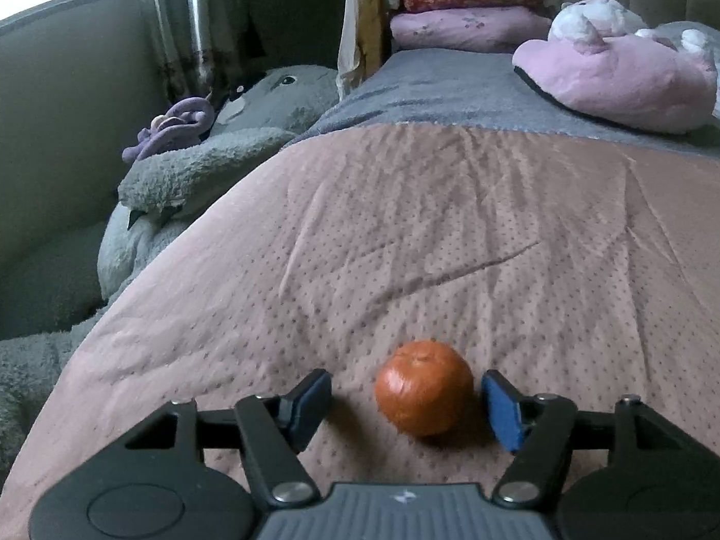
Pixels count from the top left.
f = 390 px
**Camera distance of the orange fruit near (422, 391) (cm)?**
14.0

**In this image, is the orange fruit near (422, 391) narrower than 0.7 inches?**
no

